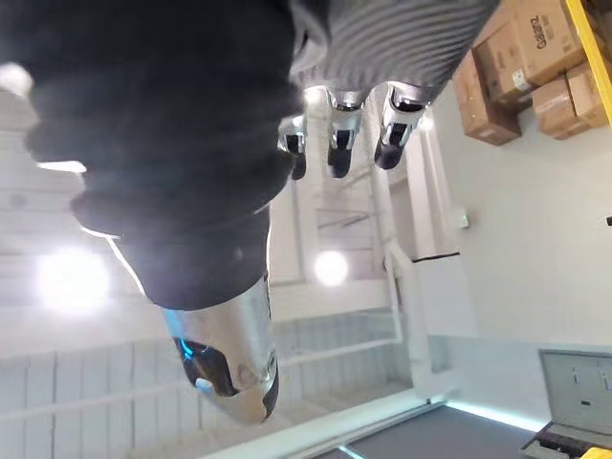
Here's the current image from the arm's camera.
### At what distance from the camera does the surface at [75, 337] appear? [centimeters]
169.9 centimeters.

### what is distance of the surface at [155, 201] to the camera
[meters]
0.054 meters.

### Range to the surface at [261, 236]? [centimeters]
7.7 centimeters.

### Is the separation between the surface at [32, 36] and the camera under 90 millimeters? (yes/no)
Yes.

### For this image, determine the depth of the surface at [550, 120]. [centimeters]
152.8 centimeters.

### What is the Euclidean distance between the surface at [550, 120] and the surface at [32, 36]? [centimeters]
211.2 centimeters.

